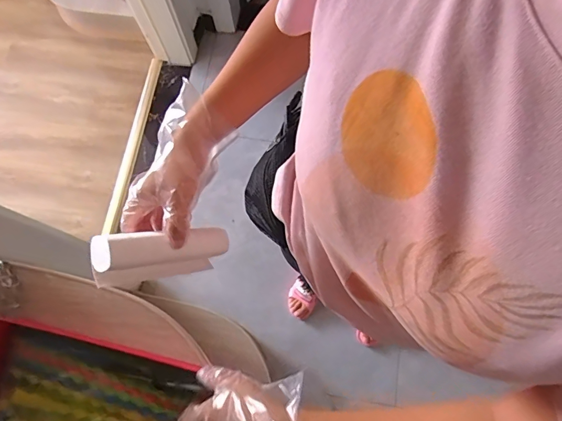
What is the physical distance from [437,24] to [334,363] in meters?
1.25

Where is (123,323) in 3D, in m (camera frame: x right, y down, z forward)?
(-0.209, 0.151, 0.551)

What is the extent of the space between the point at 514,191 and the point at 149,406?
1.584 ft

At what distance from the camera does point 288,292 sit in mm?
1347

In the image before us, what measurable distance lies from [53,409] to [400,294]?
18.02 inches

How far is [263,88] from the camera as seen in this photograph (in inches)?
17.31

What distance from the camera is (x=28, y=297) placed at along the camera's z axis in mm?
566

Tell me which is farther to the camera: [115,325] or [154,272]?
[115,325]

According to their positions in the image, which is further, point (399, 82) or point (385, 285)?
point (385, 285)

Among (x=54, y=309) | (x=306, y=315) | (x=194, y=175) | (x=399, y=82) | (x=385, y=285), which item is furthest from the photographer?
(x=306, y=315)

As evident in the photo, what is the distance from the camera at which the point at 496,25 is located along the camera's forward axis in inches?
7.09

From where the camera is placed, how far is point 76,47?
5.492ft

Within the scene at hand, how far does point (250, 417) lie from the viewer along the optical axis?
368mm

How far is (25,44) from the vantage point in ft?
5.44

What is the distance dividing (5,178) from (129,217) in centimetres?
131.4

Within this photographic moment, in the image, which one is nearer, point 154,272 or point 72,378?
point 154,272

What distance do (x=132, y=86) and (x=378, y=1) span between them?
1.59 metres

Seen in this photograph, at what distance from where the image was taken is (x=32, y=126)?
1.57 metres

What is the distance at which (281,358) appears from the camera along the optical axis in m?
1.28

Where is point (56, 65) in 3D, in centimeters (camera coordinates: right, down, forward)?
(-89.1, -57.8, 164.6)

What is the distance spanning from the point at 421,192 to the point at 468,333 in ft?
0.27

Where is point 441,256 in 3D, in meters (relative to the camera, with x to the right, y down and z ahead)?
(0.090, 0.026, 0.231)

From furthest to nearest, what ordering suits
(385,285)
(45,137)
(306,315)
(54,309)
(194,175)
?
(45,137) → (306,315) → (54,309) → (194,175) → (385,285)
